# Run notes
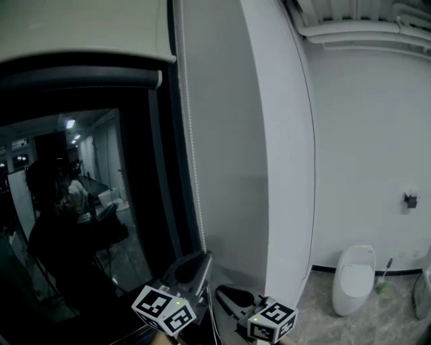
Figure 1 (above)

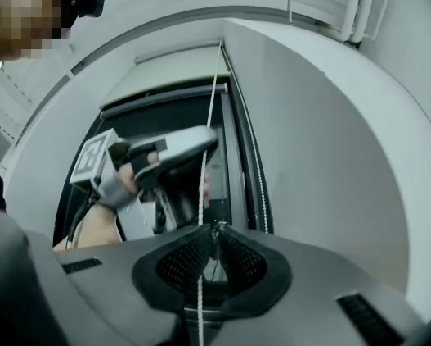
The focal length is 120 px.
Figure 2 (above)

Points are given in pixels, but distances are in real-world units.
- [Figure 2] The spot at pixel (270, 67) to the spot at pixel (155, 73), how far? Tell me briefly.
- Just about 743 mm.
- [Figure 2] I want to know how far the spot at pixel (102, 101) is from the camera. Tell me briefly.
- Somewhere near 527 mm.
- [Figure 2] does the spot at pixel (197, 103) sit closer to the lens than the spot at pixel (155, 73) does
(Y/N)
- Y
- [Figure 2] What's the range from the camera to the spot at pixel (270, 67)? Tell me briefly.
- I'd say 155 mm.
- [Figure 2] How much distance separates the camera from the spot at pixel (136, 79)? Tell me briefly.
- I'd estimate 570 mm.
